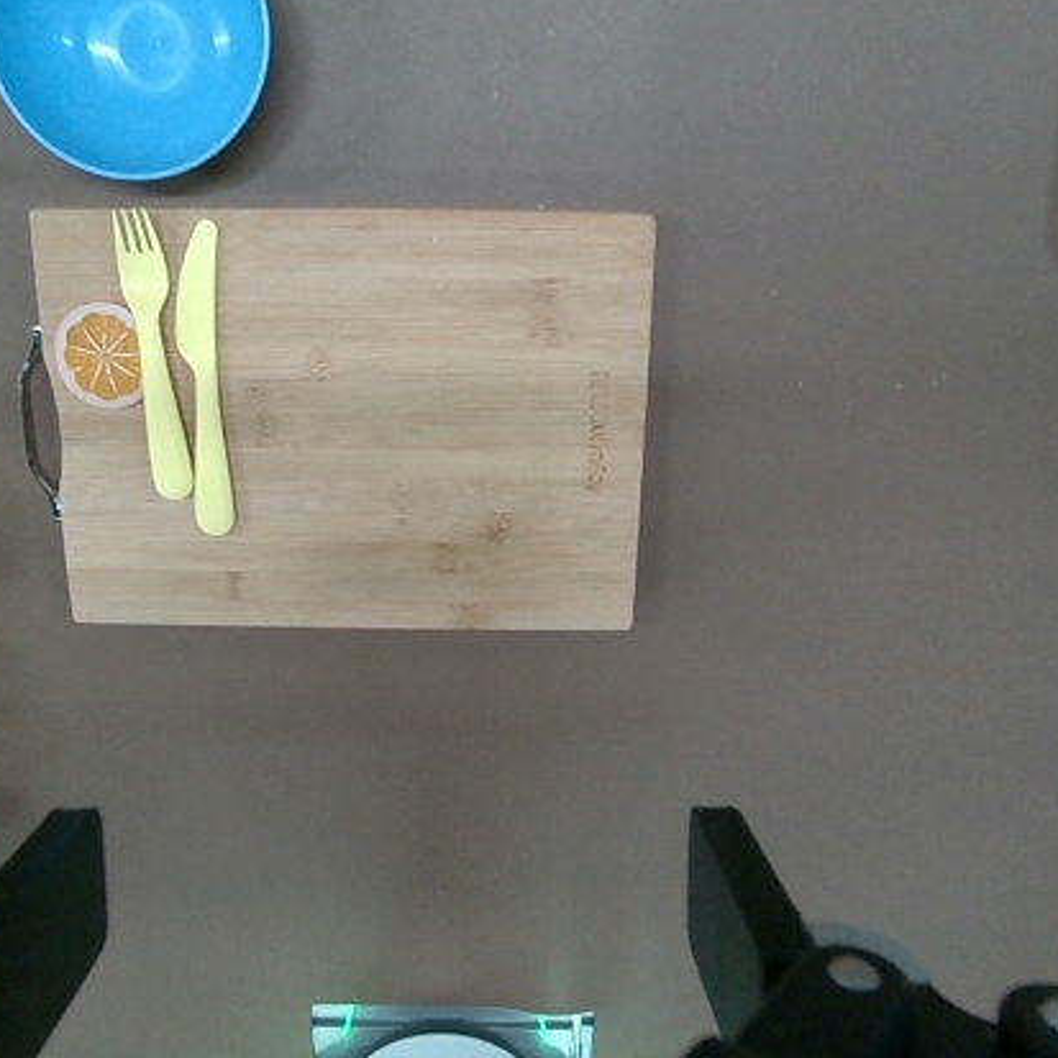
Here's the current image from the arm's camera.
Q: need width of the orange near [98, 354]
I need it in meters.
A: 0.045 meters
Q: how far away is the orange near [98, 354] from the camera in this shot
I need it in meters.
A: 0.532 meters
